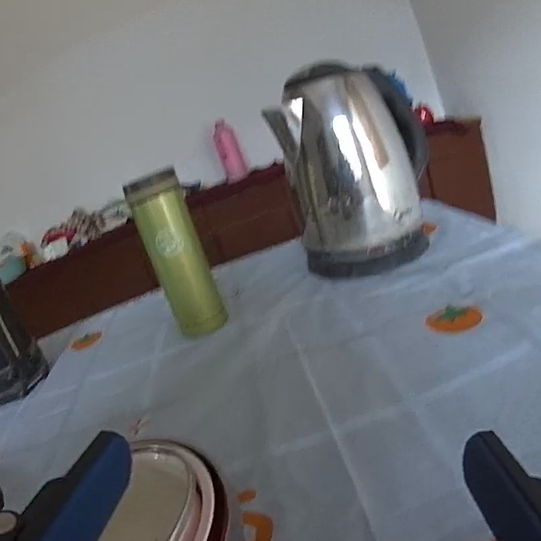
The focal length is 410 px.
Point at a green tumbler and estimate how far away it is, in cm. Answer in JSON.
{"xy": [155, 197], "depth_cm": 39.2}
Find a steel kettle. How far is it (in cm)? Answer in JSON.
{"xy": [348, 133], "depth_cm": 41.6}
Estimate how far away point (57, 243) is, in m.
2.13
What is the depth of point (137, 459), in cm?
18.7
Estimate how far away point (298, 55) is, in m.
2.09
